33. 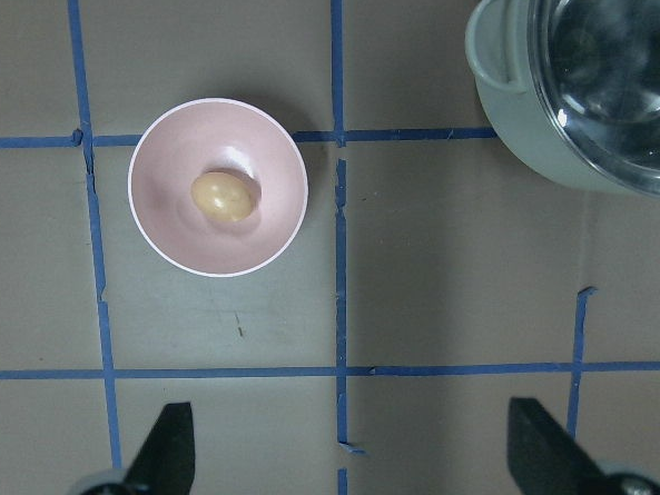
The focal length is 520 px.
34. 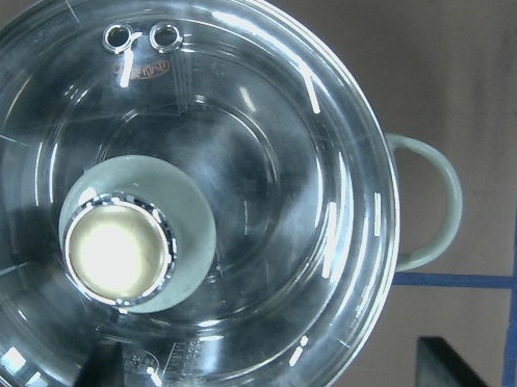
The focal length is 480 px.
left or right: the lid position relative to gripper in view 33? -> Right
